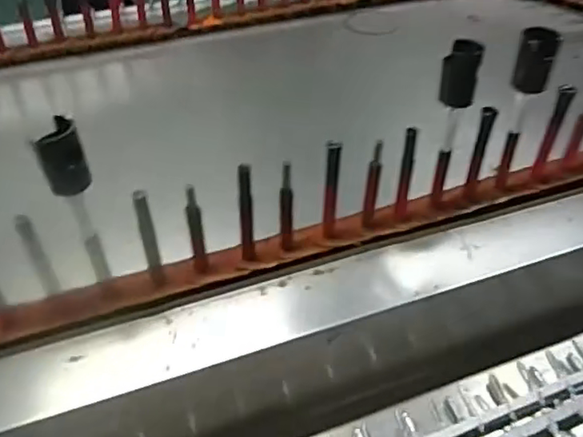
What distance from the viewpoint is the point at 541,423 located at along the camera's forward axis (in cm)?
74.3

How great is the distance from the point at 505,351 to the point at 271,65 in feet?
2.54

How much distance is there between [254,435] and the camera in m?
0.79

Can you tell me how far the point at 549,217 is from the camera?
2.563 ft

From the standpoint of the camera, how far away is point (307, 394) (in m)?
0.80

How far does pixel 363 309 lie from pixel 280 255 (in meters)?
0.12

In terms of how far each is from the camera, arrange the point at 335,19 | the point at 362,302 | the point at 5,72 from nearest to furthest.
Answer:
1. the point at 362,302
2. the point at 5,72
3. the point at 335,19

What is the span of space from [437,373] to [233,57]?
77.8 cm

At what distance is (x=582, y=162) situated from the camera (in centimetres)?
80.9

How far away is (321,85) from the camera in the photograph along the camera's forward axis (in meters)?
1.31

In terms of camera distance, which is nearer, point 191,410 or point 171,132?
point 191,410

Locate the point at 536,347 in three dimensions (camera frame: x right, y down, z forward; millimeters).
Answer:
(343, 178, 827)

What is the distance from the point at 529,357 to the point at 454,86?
1.380 ft

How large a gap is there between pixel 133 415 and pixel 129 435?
0.082ft

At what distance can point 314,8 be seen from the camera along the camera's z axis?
1.23 meters

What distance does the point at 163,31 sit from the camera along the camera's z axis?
1.15 metres

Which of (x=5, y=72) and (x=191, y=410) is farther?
(x=5, y=72)

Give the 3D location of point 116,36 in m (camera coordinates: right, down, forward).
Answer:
(-0.352, -0.368, 1.132)

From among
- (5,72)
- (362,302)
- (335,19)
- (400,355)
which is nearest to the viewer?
(362,302)

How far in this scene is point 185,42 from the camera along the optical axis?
3.882 feet

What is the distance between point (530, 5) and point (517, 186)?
685 millimetres

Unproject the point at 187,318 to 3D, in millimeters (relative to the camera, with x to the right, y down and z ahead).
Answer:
(-117, 111, 663)
